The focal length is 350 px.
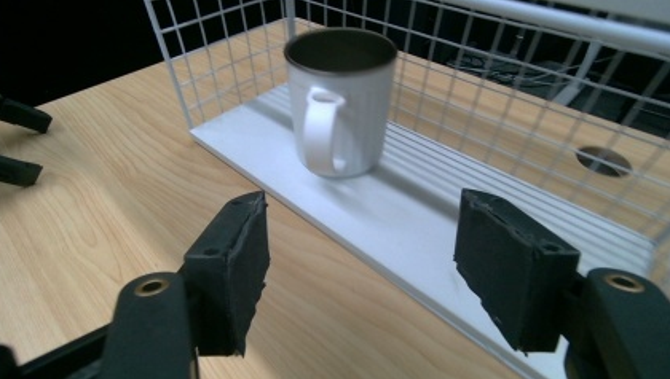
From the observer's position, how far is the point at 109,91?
452 millimetres

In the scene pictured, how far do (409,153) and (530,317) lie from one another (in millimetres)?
273

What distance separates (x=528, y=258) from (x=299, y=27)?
61.4cm

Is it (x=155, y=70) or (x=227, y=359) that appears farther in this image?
(x=155, y=70)

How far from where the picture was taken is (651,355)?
0.160 feet

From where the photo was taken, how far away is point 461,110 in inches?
16.30

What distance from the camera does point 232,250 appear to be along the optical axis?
71 mm

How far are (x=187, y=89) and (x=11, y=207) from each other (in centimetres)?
22.9

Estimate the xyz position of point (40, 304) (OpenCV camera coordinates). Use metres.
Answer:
(-0.207, 0.081, 0.241)

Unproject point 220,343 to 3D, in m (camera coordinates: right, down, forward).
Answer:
(-0.024, 0.032, 0.072)

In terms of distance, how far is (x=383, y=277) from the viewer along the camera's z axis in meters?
0.258

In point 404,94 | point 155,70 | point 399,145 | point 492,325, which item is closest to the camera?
point 492,325

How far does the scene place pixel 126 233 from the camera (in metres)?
0.286

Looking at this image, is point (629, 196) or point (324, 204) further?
point (629, 196)

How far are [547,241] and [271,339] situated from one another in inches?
7.75

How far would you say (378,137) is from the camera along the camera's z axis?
292mm

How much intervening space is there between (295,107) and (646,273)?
284 mm

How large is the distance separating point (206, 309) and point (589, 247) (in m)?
0.290

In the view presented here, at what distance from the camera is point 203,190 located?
0.322 meters

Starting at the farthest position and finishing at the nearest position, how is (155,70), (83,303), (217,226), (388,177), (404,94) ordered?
(155,70) > (404,94) > (388,177) > (83,303) > (217,226)

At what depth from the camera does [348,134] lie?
0.268 meters

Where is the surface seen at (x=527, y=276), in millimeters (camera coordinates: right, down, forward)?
(39, 18, 71)

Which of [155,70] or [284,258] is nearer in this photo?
[284,258]
